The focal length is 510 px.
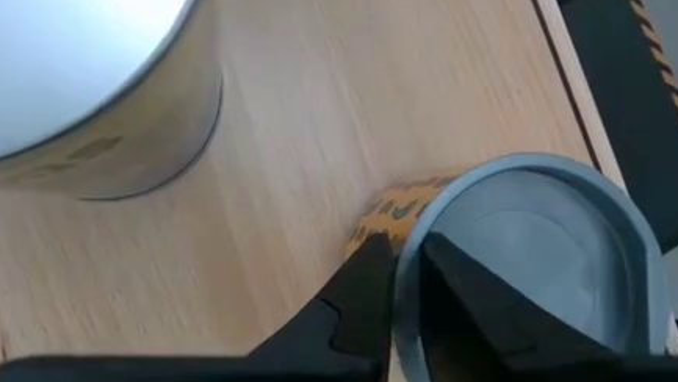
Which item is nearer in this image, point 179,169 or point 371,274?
point 371,274

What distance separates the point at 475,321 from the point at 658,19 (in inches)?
60.33

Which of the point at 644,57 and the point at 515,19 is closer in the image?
the point at 515,19

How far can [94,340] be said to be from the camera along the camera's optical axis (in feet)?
0.62

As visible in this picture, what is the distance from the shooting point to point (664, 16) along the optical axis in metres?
1.28

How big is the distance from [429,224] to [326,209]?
0.197 ft

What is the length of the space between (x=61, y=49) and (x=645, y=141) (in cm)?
137.2

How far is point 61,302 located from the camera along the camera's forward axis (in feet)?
0.62

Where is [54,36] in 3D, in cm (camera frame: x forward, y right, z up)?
(6.1, -3.4, 1.9)

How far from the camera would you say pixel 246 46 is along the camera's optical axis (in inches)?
6.36

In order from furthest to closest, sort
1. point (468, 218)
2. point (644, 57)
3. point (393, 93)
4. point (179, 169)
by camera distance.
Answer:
point (644, 57), point (393, 93), point (179, 169), point (468, 218)

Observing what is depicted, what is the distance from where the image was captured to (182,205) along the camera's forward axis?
15.5cm

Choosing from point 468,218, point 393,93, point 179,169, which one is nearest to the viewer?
point 468,218

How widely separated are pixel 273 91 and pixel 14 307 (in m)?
0.12

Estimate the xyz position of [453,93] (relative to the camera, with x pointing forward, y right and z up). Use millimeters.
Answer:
(176, 40, 34)

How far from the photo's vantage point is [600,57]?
3.821 feet

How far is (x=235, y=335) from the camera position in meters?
0.16

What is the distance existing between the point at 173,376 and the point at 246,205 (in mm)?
126

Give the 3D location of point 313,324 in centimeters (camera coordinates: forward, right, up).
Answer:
(6.7, -0.3, -1.7)

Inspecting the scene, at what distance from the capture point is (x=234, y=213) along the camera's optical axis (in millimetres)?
158

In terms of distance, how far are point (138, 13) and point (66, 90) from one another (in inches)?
0.50

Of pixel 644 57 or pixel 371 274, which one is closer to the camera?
pixel 371 274

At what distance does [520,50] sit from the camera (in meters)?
0.18
